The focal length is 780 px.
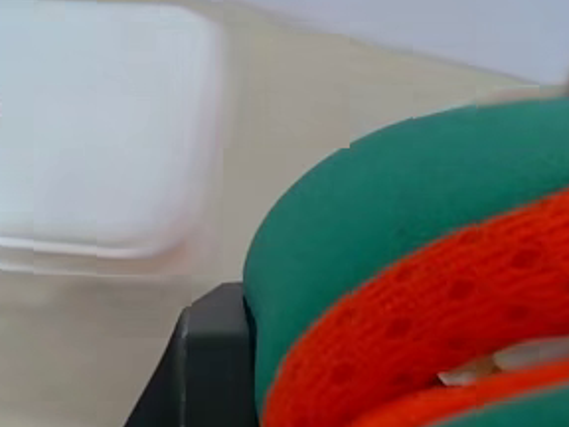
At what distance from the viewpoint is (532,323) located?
0.206 feet

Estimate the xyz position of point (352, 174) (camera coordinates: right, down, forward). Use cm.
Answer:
(0.7, -0.4, 7.8)

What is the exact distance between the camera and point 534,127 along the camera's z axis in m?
0.074

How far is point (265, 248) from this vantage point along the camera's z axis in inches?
3.29

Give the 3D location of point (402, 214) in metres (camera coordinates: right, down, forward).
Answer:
(0.010, 0.000, 0.070)

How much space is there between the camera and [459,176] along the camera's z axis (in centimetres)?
7.1

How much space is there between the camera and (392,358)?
0.062 m

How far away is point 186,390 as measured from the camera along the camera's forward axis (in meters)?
0.071

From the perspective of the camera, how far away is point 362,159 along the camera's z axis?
3.15 inches

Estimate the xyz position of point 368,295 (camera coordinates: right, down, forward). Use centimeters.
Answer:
(0.7, 0.7, 6.5)

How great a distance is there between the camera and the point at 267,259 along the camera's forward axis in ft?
0.266

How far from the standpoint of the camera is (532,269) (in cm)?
6.3
